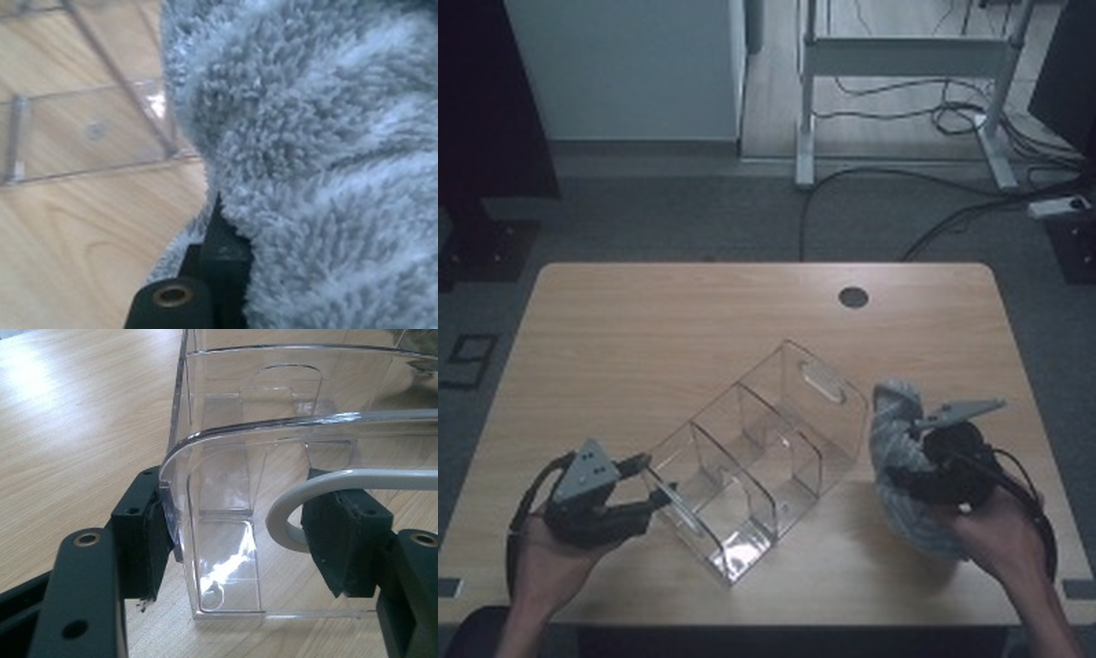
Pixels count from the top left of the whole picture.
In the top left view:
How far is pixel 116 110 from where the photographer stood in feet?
0.816

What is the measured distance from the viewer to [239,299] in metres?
0.077

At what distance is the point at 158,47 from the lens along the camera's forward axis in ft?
0.849

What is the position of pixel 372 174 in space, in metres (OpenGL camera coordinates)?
(0.023, -0.001, -0.071)

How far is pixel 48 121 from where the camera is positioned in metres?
0.254

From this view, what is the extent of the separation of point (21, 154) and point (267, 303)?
0.674ft

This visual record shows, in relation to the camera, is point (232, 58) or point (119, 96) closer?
point (232, 58)

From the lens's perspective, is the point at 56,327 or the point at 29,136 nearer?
the point at 56,327

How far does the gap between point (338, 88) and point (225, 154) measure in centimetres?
2.2

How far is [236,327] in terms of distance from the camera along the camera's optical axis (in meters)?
0.078

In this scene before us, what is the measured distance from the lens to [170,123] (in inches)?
9.43

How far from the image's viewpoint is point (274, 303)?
0.238 ft

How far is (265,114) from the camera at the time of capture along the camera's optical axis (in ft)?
0.256

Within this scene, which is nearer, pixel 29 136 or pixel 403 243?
pixel 403 243

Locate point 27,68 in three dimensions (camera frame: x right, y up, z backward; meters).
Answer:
(-0.099, 0.050, -0.270)

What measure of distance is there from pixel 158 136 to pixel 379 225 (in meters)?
0.178

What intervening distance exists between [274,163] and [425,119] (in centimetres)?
2.5
